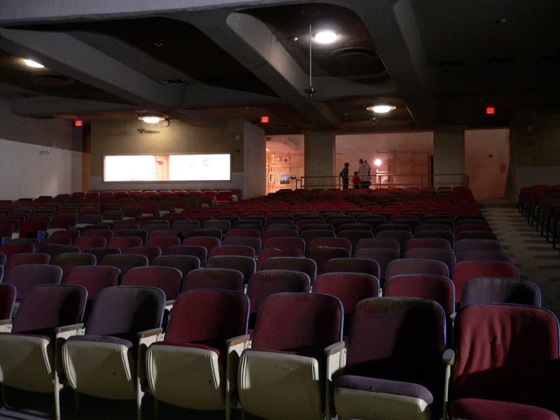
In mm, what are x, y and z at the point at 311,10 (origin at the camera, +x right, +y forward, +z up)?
(509, 8328, 3256)

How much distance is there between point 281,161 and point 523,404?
25.0 meters

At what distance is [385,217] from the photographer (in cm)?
856

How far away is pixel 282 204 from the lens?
11.2m

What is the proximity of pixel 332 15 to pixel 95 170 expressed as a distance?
1260 cm

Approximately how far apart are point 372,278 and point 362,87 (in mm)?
9707

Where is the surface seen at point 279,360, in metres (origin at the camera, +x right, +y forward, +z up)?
(0.00, 2.68, -0.79)

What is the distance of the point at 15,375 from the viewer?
321 centimetres

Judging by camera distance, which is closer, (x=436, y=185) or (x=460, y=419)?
(x=460, y=419)

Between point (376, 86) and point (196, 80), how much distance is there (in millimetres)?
4669

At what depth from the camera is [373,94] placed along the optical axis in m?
12.5

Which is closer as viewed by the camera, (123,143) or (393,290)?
(393,290)

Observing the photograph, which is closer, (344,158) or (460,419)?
(460,419)

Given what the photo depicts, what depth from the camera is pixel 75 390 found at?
315 centimetres

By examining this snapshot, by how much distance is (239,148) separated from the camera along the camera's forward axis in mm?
18078

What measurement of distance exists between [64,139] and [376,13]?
14.2m

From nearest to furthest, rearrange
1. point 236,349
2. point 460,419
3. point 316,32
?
point 460,419
point 236,349
point 316,32

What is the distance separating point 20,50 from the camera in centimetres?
872

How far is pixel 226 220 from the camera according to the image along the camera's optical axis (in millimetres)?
8555

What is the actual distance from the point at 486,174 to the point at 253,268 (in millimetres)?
20806

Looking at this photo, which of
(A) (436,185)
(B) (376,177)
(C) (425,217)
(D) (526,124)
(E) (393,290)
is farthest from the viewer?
(B) (376,177)

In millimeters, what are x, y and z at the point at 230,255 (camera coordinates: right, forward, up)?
(-489, 5047, -454)

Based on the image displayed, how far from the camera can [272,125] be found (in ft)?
62.0
